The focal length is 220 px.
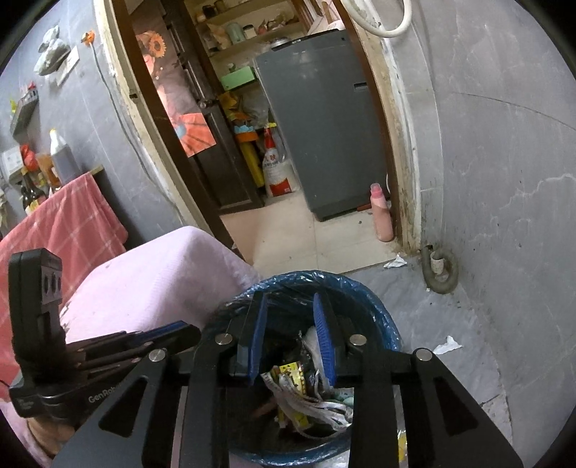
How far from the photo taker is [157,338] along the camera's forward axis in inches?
5.30

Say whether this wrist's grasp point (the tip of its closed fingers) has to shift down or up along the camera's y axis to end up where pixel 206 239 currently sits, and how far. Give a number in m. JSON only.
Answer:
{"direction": "up", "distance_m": 0.039}

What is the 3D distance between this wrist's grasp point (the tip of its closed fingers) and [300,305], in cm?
22.5

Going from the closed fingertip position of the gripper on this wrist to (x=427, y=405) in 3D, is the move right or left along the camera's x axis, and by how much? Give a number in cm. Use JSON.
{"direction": "right", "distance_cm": 4.1}

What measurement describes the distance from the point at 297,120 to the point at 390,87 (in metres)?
0.465

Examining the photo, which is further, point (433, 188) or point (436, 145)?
point (433, 188)

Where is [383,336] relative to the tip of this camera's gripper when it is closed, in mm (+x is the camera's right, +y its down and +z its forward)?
(108, 71, 84)

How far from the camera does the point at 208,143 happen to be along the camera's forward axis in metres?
1.292

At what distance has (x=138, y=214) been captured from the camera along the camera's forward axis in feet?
2.214

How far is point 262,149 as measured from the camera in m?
1.470

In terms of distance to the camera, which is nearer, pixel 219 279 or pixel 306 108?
pixel 219 279

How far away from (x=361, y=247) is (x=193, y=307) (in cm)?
74.9

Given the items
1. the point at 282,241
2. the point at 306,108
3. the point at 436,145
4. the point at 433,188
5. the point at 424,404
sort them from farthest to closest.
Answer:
1. the point at 282,241
2. the point at 306,108
3. the point at 433,188
4. the point at 436,145
5. the point at 424,404

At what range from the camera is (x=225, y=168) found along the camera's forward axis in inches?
54.55

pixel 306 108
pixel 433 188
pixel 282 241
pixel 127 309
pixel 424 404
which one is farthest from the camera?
pixel 282 241

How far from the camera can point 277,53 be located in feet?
2.119

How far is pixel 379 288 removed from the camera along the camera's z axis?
689mm

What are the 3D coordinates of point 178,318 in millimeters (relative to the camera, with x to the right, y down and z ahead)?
(-130, 94, 234)

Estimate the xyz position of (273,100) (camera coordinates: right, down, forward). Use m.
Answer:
(-0.051, -0.566, 0.770)

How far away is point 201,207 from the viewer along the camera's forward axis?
74.4cm

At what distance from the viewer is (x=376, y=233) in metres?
0.859

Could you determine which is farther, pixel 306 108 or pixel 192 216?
pixel 306 108

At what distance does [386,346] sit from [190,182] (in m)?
0.740

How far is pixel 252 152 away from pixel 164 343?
150.8 centimetres

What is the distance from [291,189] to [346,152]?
680mm

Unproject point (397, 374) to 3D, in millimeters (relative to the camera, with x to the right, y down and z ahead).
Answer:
(40, 48, 61)

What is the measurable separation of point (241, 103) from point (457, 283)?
68.55 inches
